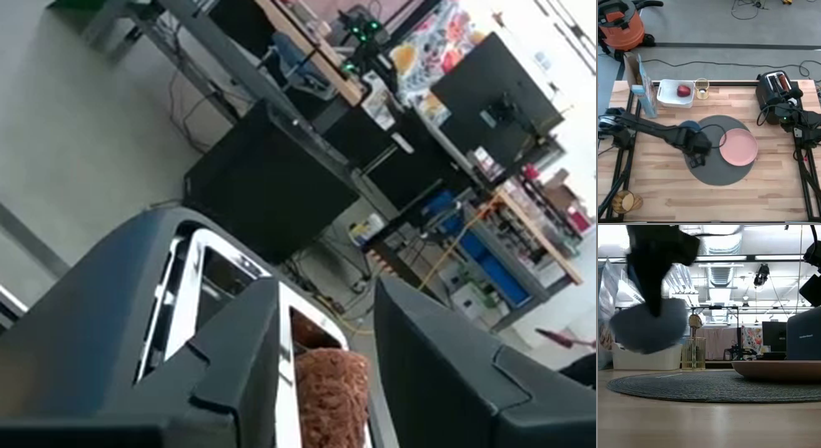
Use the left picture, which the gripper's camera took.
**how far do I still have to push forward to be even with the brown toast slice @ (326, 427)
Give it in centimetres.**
6.0 centimetres

